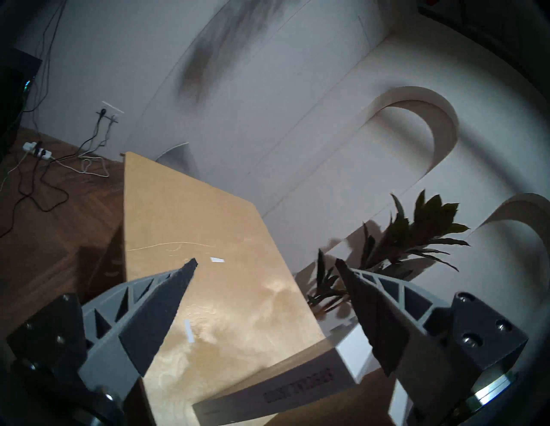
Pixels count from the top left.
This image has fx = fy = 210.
**depth from camera for the spot at pixel (355, 250)**
Relative to the camera, the spot at pixel (355, 250) sits at a depth of 1.50 metres.

**what is distance between the spot at pixel (236, 159) and the spot at pixel (228, 315)**
The Euclidean distance from the spot at pixel (236, 159) to the spot at pixel (228, 315) measures 1.84 metres.

**What depth would a depth sensor at the camera report for the spot at pixel (228, 315)?**
The distance between the lens and the spot at pixel (228, 315) is 0.46 metres.

**How far into the scene is the spot at pixel (72, 156), counting from the camera?**
From the lens, the spot at pixel (72, 156) is about 1.26 metres away.

**Which is farther out, the spot at pixel (326, 286) or the spot at pixel (186, 406)?**
Seen from the camera, of the spot at pixel (326, 286) and the spot at pixel (186, 406) the further one is the spot at pixel (326, 286).

**What is the distance between the camera and the spot at pixel (236, 159)?**
From the viewpoint of this photo, the spot at pixel (236, 159) is 2.12 metres away.

**Range to the spot at pixel (328, 369)?**
The camera is separated from the spot at pixel (328, 369) by 0.18 metres.

